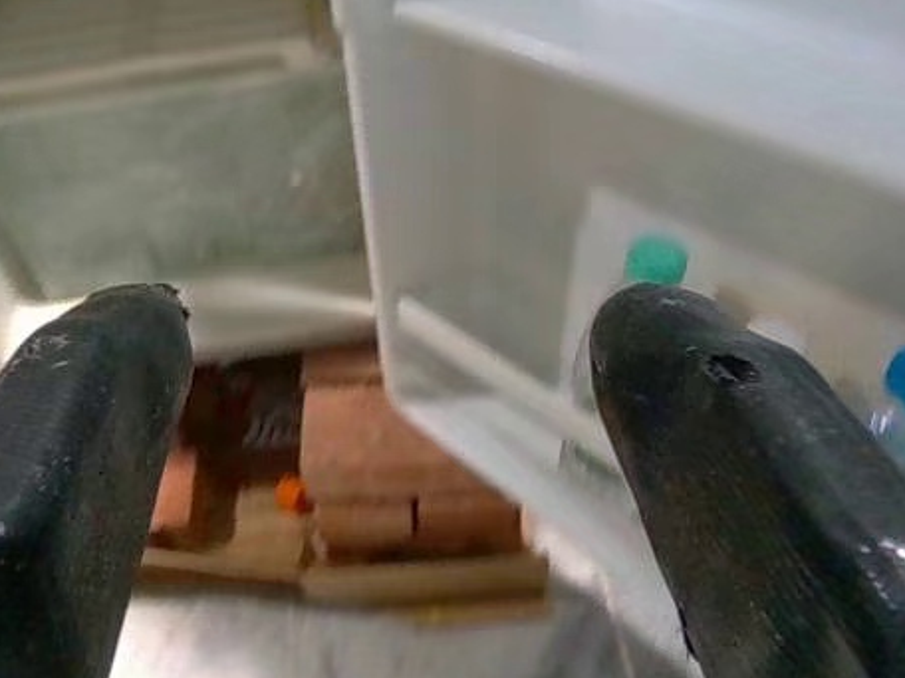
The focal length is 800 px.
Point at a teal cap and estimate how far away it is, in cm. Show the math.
Location: (657, 260)
Edge pixels: (626, 257), (688, 261)
Apparent size = sqrt((688 - 626)^2 + (261 - 257)^2) = 62 px
True size: about 3.0 cm
Depth = focal length * true size / apparent size = 800 * 3.0 / 62 = 38.7 cm
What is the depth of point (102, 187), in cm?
75.5
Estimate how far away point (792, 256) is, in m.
0.370
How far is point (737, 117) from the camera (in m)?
0.294
